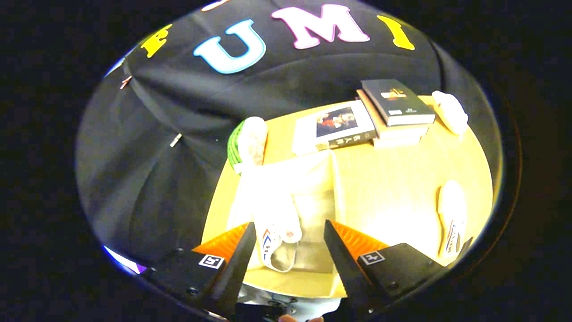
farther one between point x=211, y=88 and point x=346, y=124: point x=211, y=88
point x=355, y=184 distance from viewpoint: 36 centimetres
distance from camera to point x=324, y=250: 29 centimetres
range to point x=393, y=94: 33 centimetres
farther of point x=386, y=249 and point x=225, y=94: point x=225, y=94
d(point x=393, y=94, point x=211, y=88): 86 centimetres
